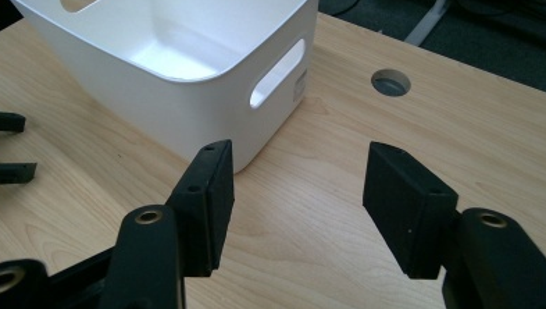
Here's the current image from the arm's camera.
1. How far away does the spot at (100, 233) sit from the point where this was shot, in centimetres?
29.2 centimetres
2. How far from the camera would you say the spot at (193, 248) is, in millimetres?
78 millimetres
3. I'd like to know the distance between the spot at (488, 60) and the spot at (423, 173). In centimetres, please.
152.9 centimetres
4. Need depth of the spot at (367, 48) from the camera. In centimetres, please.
42.0 centimetres
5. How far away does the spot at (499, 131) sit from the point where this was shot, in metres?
0.340 metres
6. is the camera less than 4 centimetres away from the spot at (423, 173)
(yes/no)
no
